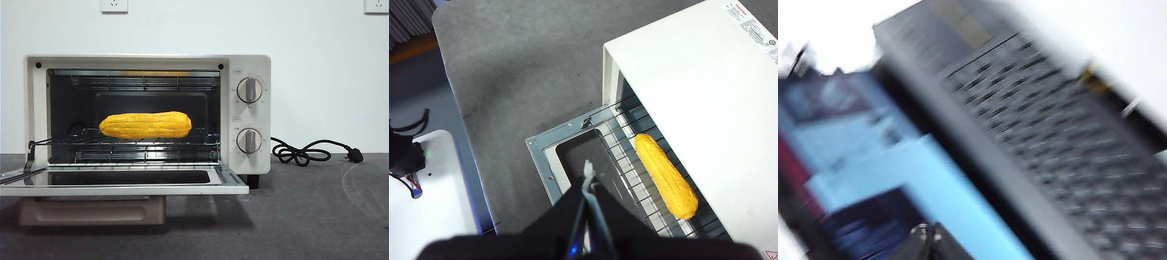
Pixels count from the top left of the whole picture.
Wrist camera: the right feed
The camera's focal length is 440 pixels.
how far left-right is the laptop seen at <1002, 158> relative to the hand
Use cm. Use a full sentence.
Taken left-right from the claw, the laptop seen at <1002, 158> is located 6.2 centimetres to the right.
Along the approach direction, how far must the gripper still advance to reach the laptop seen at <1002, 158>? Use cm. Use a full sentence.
Looking down the gripper's axis, the fingertips are behind the laptop seen at <1002, 158> by 25.5 centimetres.
